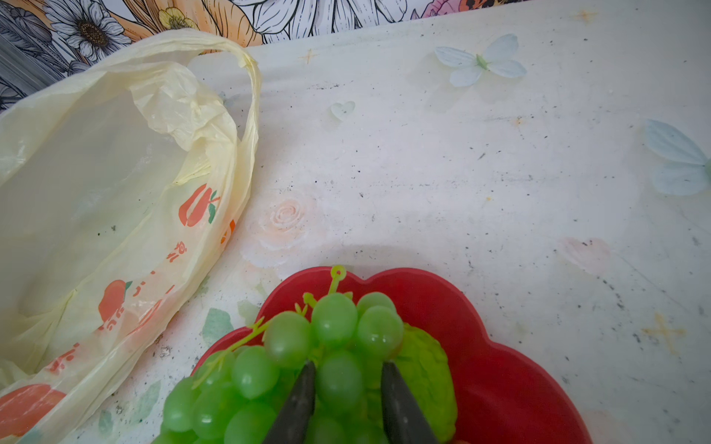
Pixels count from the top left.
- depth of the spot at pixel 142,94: 0.234 meters
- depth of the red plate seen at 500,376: 0.155 meters
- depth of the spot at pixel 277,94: 0.371 meters
